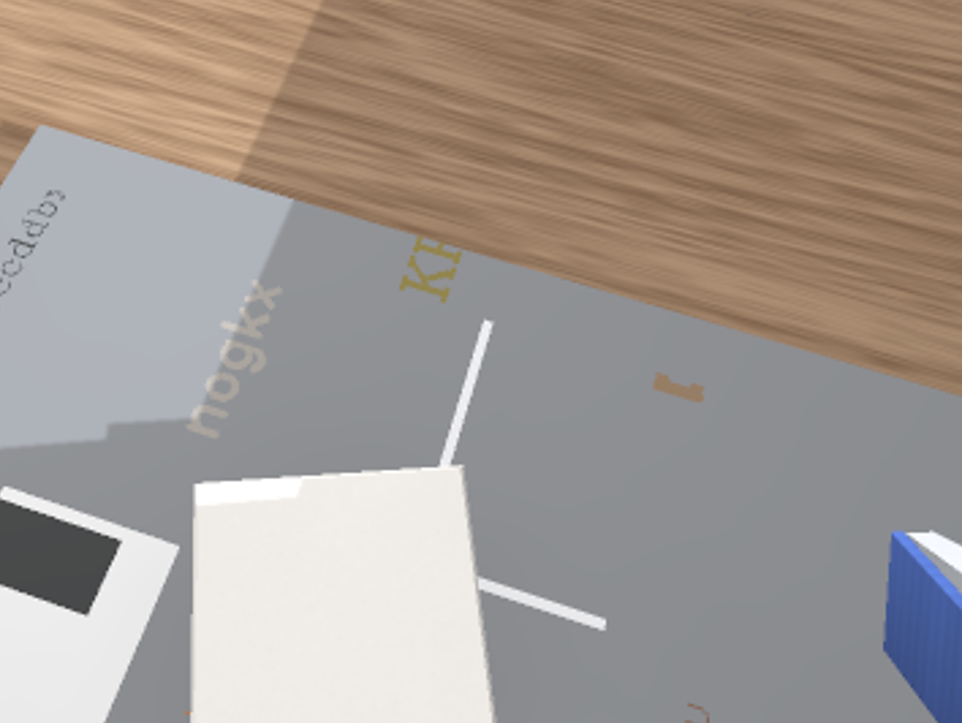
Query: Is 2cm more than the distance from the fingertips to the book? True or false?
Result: False
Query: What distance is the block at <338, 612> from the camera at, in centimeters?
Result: 12cm
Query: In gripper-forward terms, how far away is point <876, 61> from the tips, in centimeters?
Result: 11cm
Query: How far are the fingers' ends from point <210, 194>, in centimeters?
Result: 8cm
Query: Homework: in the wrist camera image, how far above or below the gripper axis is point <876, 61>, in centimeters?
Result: Up 5cm
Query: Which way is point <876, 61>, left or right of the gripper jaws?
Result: Right
